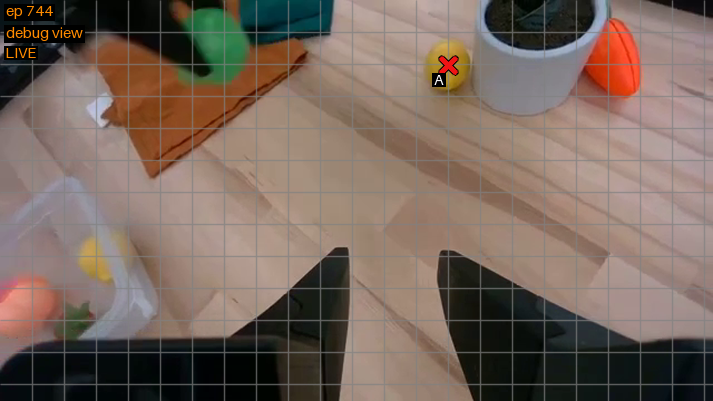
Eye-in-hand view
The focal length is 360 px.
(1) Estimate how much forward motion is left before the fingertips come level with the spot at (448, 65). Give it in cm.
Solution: about 26.2 centimetres
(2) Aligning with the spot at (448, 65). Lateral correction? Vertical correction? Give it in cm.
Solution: right: 7.7 centimetres, then up: 5.9 centimetres
